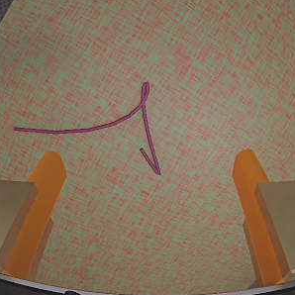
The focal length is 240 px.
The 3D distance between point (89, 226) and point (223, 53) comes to 38.8 centimetres.
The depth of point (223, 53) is 35.9 centimetres.
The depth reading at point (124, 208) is 41.8 centimetres.
